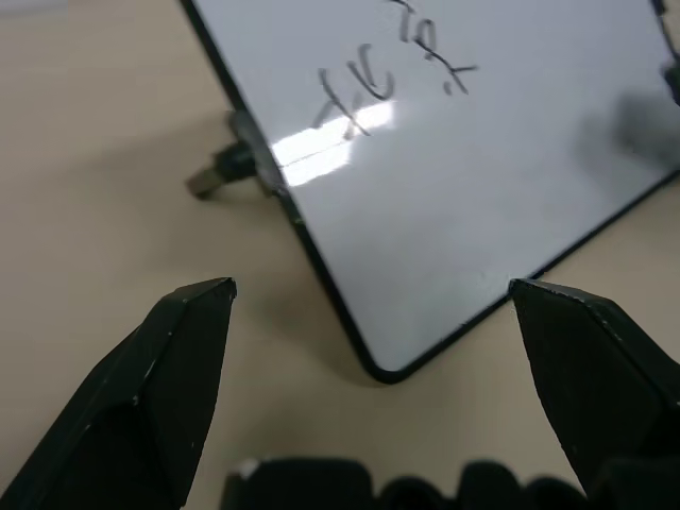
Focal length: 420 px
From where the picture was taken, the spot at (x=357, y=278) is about 16 cm away.
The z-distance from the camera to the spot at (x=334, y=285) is 16 cm.
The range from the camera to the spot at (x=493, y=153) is 20 cm.
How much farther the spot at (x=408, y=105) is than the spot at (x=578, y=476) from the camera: 10 cm.
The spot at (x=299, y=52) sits 16 cm from the camera.
